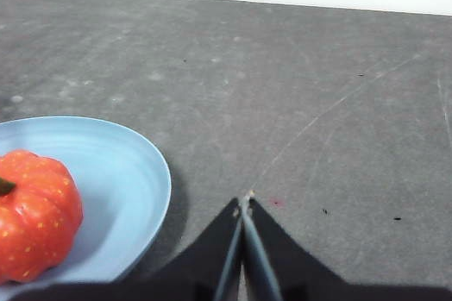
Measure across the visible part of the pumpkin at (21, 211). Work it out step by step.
Physical size ≈ 7.8 cm
Edge pixels: (21, 149), (21, 282)
Size in the image = 282 - 149 = 133 px
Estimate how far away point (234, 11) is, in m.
0.677
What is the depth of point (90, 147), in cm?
32.8
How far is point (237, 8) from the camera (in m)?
0.692
